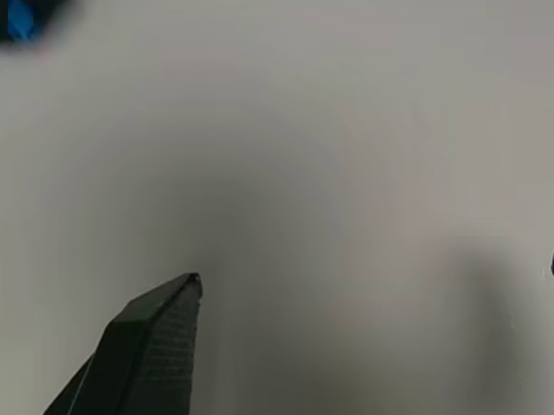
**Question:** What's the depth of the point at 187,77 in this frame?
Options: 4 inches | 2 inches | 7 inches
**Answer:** 7 inches

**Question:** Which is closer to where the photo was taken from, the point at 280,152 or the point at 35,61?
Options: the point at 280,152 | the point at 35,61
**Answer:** the point at 280,152

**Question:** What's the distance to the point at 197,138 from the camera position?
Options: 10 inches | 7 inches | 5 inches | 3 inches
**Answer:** 7 inches

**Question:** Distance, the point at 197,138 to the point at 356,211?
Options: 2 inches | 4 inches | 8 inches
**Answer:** 2 inches

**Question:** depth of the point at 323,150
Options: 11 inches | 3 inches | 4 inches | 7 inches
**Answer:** 7 inches

